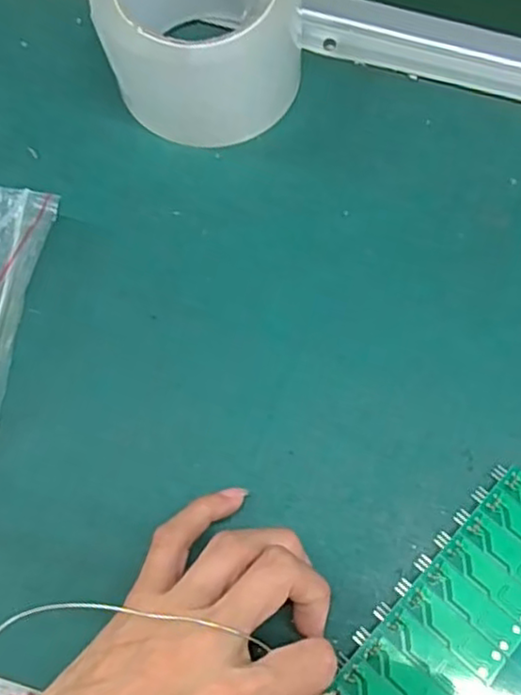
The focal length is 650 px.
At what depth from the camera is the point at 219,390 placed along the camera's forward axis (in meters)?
0.32

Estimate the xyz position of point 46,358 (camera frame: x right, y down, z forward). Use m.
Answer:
(-0.103, 0.006, 0.322)

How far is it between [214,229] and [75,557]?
0.588ft

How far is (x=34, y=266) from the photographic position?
0.33 meters

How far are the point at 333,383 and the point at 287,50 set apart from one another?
18.3cm

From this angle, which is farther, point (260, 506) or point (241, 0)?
point (241, 0)

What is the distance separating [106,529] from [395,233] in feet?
0.68

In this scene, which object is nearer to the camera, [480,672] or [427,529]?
[480,672]

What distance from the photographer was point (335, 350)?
323mm

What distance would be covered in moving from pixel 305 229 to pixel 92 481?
169mm

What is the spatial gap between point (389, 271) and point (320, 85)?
0.13 metres

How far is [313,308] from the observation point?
333 mm

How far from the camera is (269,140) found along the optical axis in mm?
377

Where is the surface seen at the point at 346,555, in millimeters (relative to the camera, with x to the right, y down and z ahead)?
(39, 94, 286)

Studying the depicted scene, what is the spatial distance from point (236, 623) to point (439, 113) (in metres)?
0.30

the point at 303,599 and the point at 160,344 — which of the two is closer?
the point at 303,599

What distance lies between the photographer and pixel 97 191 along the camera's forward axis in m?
0.37

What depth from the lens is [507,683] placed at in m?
0.25

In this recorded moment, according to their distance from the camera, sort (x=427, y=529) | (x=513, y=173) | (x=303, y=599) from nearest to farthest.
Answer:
(x=303, y=599)
(x=427, y=529)
(x=513, y=173)

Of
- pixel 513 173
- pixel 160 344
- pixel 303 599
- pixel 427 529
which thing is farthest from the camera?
pixel 513 173

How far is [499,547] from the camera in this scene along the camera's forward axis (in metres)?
0.28

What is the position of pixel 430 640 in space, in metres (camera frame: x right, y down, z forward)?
(0.072, 0.124, 0.264)

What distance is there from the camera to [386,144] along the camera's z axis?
14.52 inches
